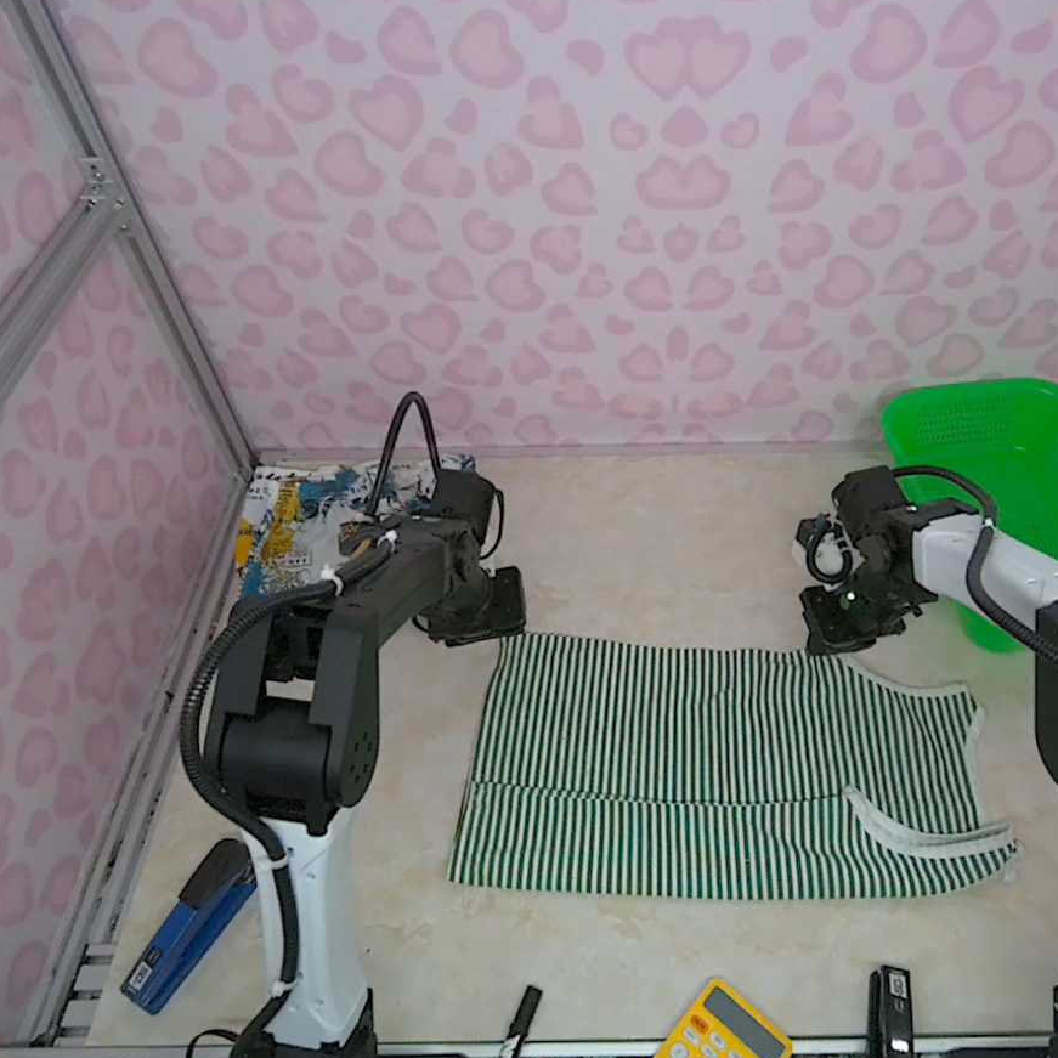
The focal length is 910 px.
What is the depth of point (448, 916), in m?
0.85
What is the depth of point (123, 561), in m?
1.01
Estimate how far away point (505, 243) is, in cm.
103.6
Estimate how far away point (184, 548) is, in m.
1.14
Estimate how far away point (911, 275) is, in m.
1.07
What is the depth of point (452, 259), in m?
1.05
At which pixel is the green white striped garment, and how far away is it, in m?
(762, 771), 0.934 m
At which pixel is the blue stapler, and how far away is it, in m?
(193, 929), 0.804 m
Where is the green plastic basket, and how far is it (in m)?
(1034, 446), 1.208 m
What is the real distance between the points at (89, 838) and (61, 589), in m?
0.26
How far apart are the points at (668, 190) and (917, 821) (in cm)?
70.8
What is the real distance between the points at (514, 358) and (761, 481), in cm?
35.7
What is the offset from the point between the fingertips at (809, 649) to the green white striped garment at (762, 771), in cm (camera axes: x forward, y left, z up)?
-7.7, 6.4, -11.6
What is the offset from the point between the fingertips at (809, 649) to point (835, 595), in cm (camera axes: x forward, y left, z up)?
-8.9, -0.8, 6.6
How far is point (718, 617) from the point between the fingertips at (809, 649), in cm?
11.3
